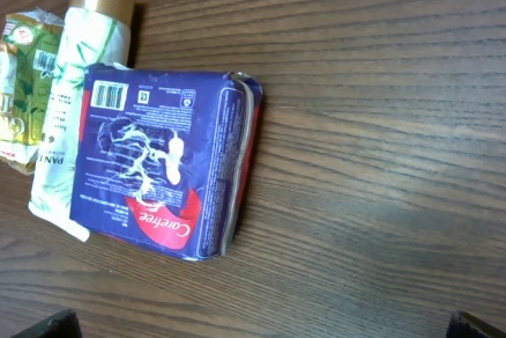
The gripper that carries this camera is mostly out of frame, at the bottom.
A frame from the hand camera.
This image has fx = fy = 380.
Q: How far do I shift left or right to line up with the green packet at (x=31, y=32) (centimeters)?
A: My estimate is 19.0 centimeters to the left.
Q: Along the viewing direction, how far away is the green packet at (x=31, y=32) (centimeters)?
A: It's roughly 30.5 centimeters from the lens.
Q: How much must you move, and which ways, to put your fingers on the purple packet at (x=168, y=120) (centimeters)?
A: I'd say 6.1 centimeters to the left, 1.4 centimeters up and 16.7 centimeters forward.
Q: How far are the tips of the gripper jaws from the small barcode at (x=109, y=92) (centimeters)?
A: About 22.2 centimeters straight-line.
